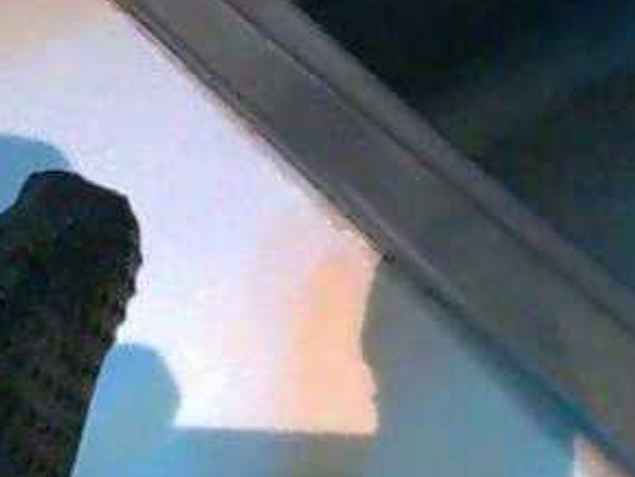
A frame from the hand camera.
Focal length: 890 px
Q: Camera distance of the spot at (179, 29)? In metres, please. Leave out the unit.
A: 0.22
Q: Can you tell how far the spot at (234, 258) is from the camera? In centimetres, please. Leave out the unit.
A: 16
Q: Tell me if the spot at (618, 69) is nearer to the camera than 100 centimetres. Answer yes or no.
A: Yes
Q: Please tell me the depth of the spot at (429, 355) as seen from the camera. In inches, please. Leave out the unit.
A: 6
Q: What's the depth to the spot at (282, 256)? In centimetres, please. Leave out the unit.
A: 16
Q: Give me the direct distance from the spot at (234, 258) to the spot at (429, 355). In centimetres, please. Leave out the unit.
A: 4
